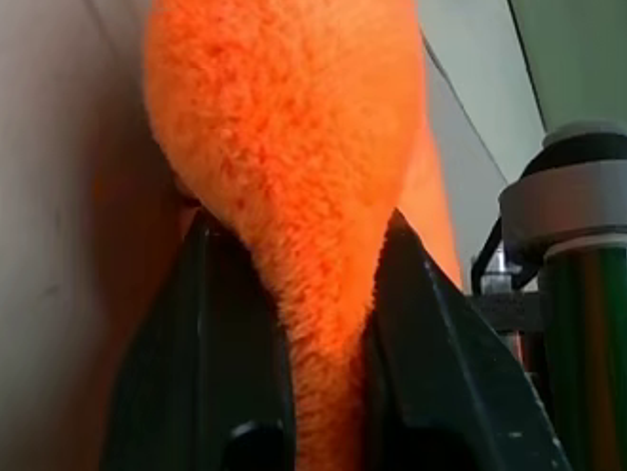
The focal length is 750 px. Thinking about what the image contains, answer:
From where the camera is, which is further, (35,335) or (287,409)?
(35,335)

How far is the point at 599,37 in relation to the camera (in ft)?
1.806

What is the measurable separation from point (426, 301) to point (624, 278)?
86 millimetres

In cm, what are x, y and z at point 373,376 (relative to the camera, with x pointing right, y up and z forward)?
(0.5, -1.2, 6.8)

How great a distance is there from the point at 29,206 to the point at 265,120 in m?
0.032

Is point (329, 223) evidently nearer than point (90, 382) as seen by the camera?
Yes

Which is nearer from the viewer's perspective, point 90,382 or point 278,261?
point 278,261

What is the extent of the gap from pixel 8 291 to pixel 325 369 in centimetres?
3.6

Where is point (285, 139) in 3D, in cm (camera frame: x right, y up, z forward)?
(-0.3, 0.9, 6.9)

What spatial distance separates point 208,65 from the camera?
0.232 ft

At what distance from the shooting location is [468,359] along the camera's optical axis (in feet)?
0.222

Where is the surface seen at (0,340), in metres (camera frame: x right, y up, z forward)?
(-0.034, -0.011, 0.078)

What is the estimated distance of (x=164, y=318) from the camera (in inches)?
2.82

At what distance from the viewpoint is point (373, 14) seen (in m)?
0.074

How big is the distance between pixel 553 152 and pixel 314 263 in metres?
0.102

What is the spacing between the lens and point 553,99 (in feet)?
2.028

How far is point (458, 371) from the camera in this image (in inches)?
2.60

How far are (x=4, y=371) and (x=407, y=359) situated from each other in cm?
4.3

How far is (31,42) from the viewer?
0.281 feet

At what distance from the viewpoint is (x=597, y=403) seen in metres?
0.141
